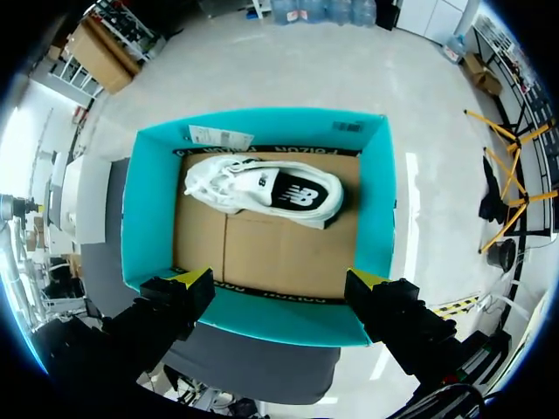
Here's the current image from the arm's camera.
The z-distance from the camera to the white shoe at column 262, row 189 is 24.7 cm.
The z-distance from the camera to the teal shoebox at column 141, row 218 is 27.6 cm.
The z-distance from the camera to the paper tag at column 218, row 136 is 28.5 cm.
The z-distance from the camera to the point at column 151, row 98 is 150.1 cm.
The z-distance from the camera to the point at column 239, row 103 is 126.2 cm.
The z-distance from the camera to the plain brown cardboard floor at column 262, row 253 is 34.0 cm.
